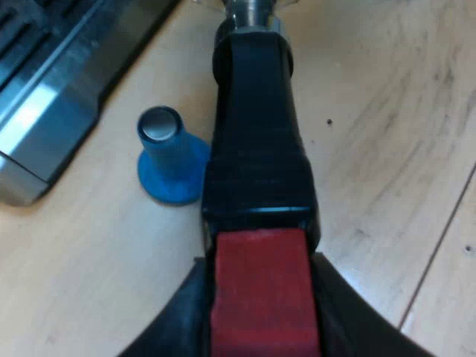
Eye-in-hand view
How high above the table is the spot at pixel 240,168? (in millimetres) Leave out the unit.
186
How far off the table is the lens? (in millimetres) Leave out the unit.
284
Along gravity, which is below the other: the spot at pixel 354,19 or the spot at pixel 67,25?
spot at pixel 354,19
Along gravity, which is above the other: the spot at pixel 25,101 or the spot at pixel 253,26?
spot at pixel 253,26
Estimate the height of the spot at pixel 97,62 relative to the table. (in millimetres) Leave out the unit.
43
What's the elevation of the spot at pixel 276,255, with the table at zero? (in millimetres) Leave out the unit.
192
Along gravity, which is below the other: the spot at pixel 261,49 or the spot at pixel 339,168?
spot at pixel 339,168
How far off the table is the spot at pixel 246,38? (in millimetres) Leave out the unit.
167
